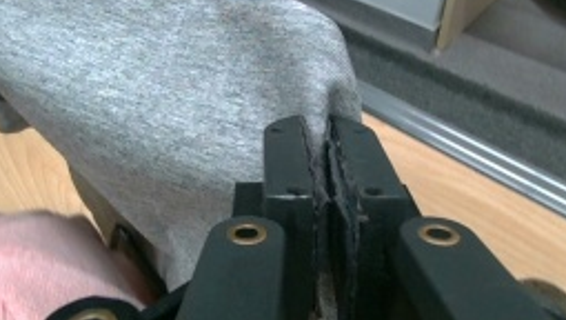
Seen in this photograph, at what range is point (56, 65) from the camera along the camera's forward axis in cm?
13.0

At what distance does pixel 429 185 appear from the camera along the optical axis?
1.313 ft

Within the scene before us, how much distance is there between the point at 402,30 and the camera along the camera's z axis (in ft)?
4.87

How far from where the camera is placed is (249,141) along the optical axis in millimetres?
115

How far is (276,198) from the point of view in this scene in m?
0.08

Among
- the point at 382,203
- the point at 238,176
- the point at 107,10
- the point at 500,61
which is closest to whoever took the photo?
the point at 382,203

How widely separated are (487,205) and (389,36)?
1.23 meters

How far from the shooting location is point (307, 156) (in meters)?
0.09

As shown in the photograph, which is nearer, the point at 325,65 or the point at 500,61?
the point at 325,65

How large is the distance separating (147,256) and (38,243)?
0.118ft

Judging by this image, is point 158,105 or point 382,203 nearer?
point 382,203

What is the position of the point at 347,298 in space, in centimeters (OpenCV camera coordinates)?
(1.1, 2.3, 8.1)

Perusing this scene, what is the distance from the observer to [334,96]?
117 millimetres

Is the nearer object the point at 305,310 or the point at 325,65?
the point at 305,310

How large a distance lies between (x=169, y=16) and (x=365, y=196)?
0.09 m

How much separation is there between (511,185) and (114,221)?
111.6cm

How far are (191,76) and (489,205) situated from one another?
326mm

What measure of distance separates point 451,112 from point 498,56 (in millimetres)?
301

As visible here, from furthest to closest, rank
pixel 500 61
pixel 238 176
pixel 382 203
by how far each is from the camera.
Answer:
1. pixel 500 61
2. pixel 238 176
3. pixel 382 203

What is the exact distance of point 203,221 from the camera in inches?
5.05

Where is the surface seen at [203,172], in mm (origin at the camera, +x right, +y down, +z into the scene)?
(-19, 3, 113)

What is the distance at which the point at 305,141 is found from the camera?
0.10m

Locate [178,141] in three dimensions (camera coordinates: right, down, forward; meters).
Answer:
(-0.025, -0.005, 0.114)
